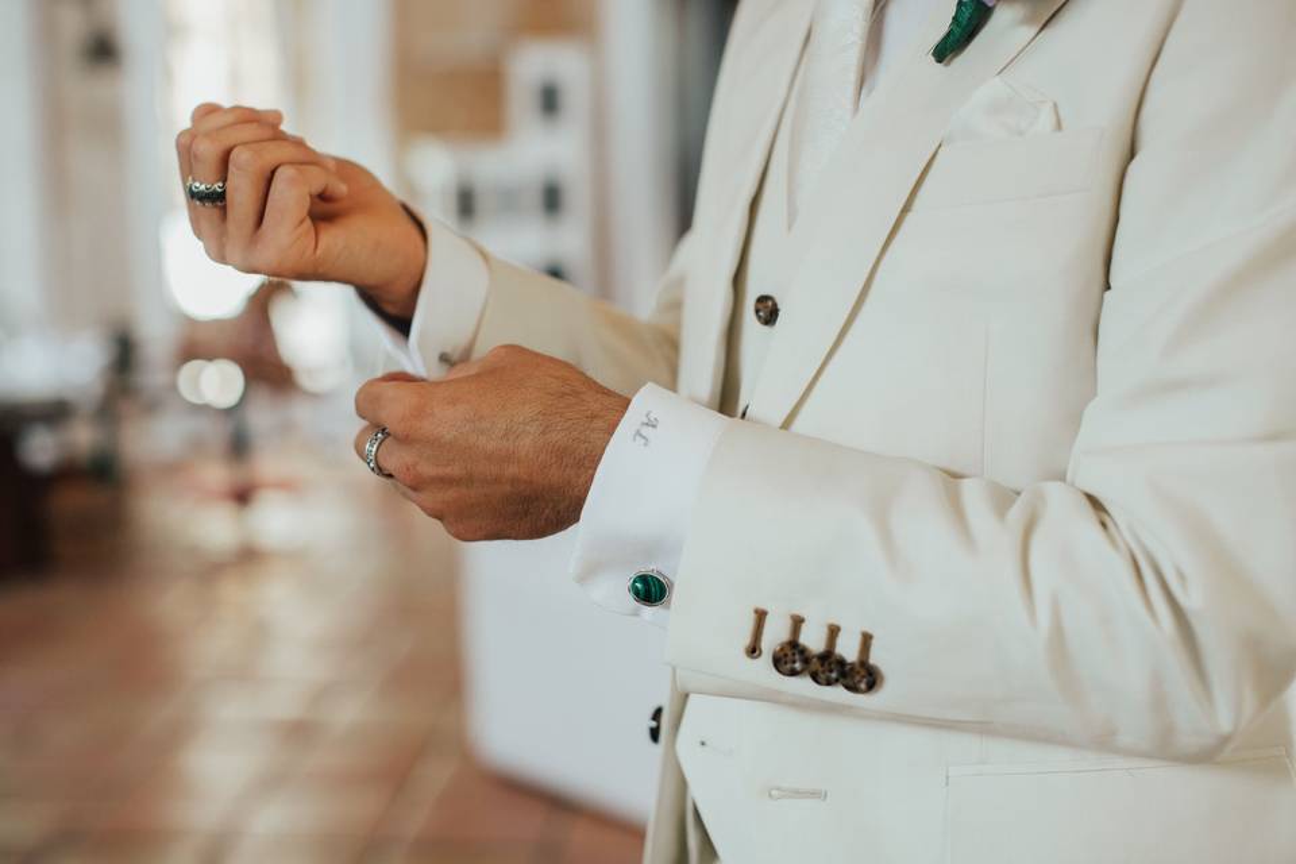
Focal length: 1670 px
Need depth of the suit jacket chest pocket @ <1009, 169> from the camera. Reply in plain English. -> The suit jacket chest pocket @ <1009, 169> sits 77cm from the camera.
Give me the depth of the french cuff @ <644, 502>. Reply in plain English. -> The french cuff @ <644, 502> is at a depth of 76cm.
If I'm looking through this camera, how far away is the surface at <521, 367>? Reply in plain English. -> Relative to the camera, the surface at <521, 367> sits at a depth of 81cm.
What depth does the camera see the surface at <502, 407> at? Reply in plain English. -> The camera sees the surface at <502, 407> at a depth of 79cm.
